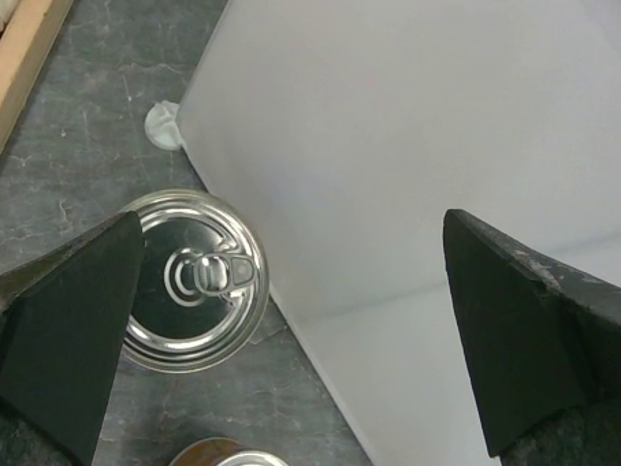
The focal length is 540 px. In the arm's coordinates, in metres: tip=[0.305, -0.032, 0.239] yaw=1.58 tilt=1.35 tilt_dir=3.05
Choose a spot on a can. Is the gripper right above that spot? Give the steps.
Can: at (200, 302)
Going straight down, the gripper lands at: (185, 299)
Error right in the picture ≈ 0.007 m
Error up in the picture ≈ -0.001 m
Picture right, in the arm's axes = (cos(yaw), sin(yaw)) = (cos(1.58), sin(1.58)) = (-0.009, 1.000)
Picture up, in the arm's axes = (-sin(yaw), cos(yaw)) = (-1.000, -0.009)
Move = error right * picture right + error up * picture up = 0.007 * (-0.009, 1.000) + (-0.001) * (-1.000, -0.009) = (0.001, 0.007) m
Goal = tip + move = (0.305, -0.032) + (0.001, 0.007) = (0.306, -0.025) m
Length of the move = sqrt(0.001^2 + 0.007^2) = 0.007 m
Lined up (within 0.02 m)? 0.007 < 0.02, so yes
